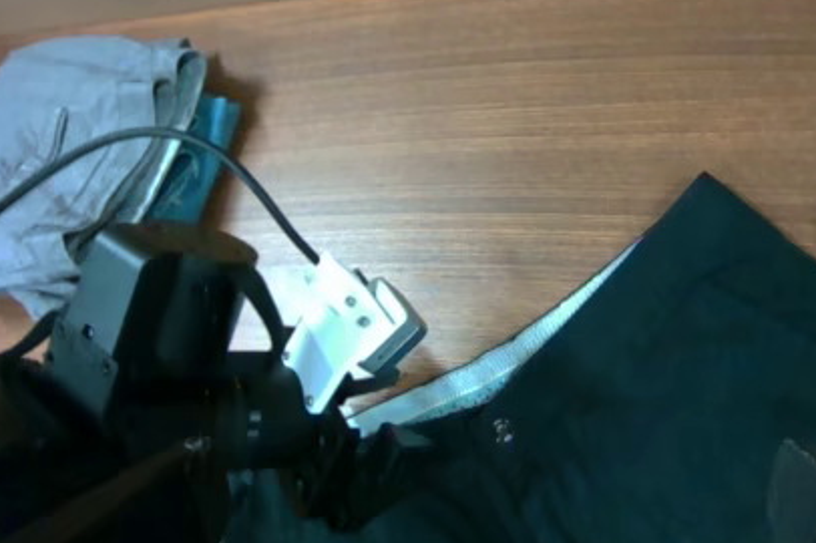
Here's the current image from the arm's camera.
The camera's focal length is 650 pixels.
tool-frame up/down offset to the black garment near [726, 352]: Down 0.17 m
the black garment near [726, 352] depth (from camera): 0.42 m
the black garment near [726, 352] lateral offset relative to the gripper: Right 0.14 m
